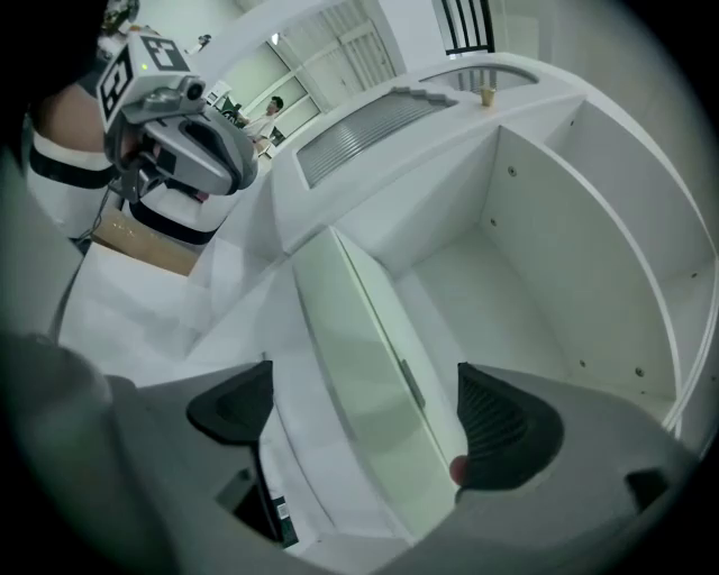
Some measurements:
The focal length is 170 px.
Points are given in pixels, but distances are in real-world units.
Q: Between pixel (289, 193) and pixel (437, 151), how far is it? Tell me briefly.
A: Best guess: 0.201 meters.
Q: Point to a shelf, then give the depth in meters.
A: (494, 292), 0.290 meters
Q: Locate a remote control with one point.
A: No remote control in view, so I can't say.
